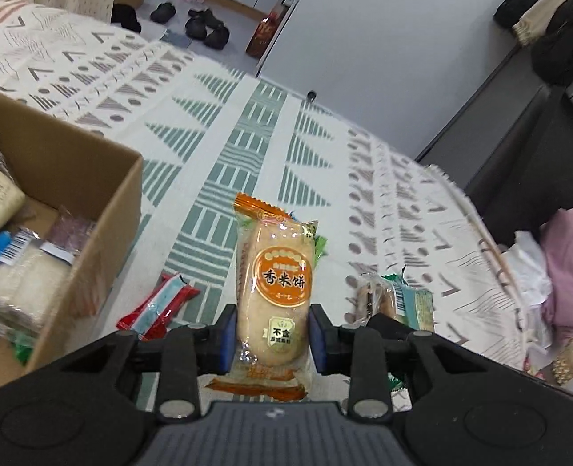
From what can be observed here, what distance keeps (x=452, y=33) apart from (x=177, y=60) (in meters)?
1.257

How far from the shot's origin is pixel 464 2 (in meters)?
0.991

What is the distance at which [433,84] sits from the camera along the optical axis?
1320 millimetres

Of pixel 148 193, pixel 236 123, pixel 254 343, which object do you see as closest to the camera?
pixel 254 343

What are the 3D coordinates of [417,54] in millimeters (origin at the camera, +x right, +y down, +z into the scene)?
(588, -789, 1233)

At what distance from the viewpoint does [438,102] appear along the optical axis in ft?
4.514

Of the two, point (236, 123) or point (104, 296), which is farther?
point (236, 123)

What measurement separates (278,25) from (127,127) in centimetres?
157.0

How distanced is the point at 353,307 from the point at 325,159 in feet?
0.760

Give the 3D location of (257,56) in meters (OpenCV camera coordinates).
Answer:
(-0.153, -0.979, 1.645)

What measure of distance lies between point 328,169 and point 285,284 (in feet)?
1.098

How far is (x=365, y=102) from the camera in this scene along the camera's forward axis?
57.44 inches

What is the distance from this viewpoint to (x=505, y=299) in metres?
0.407

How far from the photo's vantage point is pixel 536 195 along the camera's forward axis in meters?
0.573

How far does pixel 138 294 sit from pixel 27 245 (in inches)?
3.74

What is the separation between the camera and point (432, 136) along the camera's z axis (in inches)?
59.59

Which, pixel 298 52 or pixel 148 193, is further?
pixel 298 52

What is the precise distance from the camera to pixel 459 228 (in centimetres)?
51.2

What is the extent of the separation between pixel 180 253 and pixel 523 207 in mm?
683

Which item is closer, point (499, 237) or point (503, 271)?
point (503, 271)

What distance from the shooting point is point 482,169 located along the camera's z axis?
2.017 feet

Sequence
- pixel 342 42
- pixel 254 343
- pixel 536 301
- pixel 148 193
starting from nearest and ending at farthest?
pixel 254 343 < pixel 148 193 < pixel 536 301 < pixel 342 42

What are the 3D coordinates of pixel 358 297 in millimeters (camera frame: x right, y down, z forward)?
(74, 67, 331)
